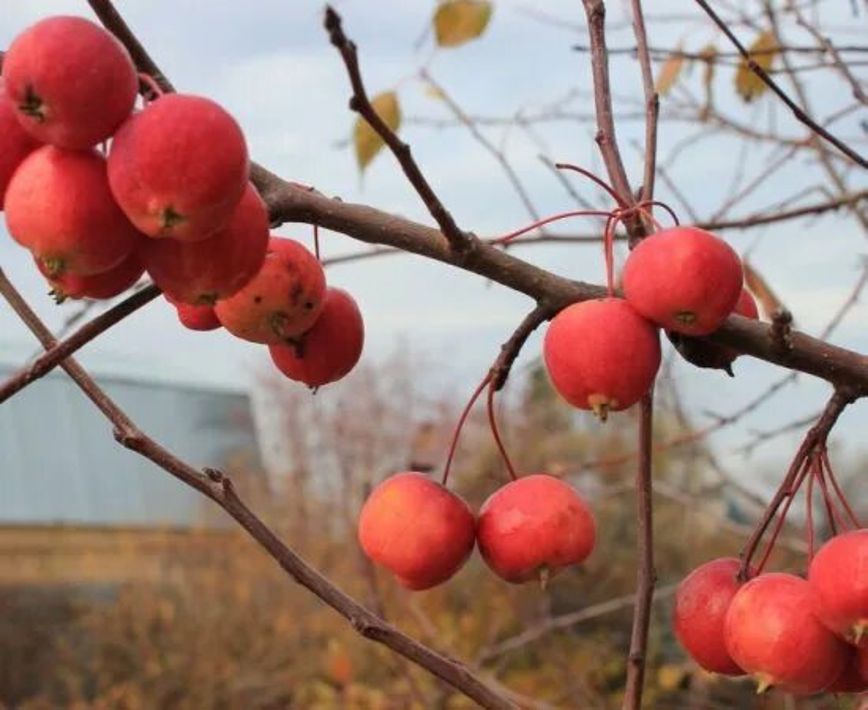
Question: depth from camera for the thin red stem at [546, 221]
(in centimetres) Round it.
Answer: Roughly 53 centimetres

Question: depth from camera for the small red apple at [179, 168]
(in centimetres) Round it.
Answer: Roughly 40 centimetres

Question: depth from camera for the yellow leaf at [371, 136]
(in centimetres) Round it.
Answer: Roughly 79 centimetres

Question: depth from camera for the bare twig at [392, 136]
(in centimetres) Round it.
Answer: Roughly 42 centimetres

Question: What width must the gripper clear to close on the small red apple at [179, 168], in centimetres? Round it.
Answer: Roughly 3 centimetres

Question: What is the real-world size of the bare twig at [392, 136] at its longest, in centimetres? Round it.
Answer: Roughly 6 centimetres

